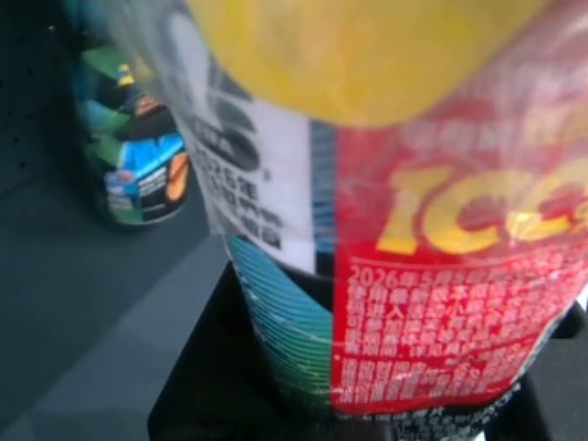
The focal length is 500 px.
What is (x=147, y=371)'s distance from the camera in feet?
1.046

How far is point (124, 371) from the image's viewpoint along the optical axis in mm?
316

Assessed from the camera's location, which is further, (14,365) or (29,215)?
(29,215)

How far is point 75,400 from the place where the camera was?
0.298 meters

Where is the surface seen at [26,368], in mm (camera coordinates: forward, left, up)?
(308, 154, -86)

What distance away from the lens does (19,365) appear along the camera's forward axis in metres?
0.307

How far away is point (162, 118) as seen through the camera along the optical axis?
34.2cm

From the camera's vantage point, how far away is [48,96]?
1.313 feet

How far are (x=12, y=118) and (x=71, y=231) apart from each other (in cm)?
9.0

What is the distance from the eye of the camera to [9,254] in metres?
0.362

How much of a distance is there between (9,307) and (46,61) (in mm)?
181

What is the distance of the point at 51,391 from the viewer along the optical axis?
0.986ft

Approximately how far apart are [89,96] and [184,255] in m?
0.133

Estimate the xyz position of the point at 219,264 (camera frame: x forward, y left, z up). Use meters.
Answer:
(0.394, 0.056, -0.033)

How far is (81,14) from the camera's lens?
28.0cm

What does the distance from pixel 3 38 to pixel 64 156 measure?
11.1cm

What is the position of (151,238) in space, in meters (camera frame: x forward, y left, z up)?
(0.398, 0.108, -0.013)

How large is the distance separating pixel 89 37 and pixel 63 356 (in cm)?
18.8

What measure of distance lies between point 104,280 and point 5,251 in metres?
0.070
